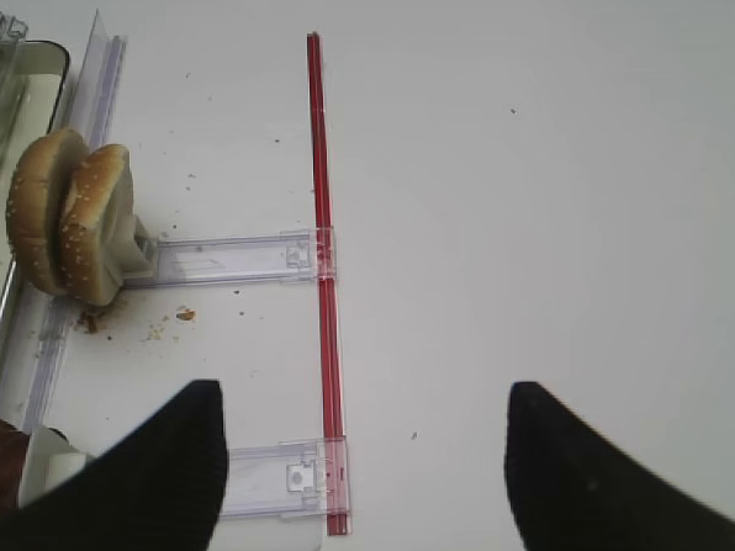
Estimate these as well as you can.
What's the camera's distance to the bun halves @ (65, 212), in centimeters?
26.8 cm, roughly.
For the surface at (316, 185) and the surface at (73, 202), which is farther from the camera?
Looks like the surface at (316, 185).
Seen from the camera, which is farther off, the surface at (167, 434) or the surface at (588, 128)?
The surface at (588, 128) is deeper.
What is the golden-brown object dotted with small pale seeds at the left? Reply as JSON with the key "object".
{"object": "sesame seed bun"}
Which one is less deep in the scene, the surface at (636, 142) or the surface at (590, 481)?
The surface at (590, 481), by the look of it.
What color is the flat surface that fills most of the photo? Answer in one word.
White
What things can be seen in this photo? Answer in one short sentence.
There are seeded bun pieces, crumbs, clear plastic strips, a long red strip, part of a tray, a dark brown item at the lower left edge and two dark gripper fingers.
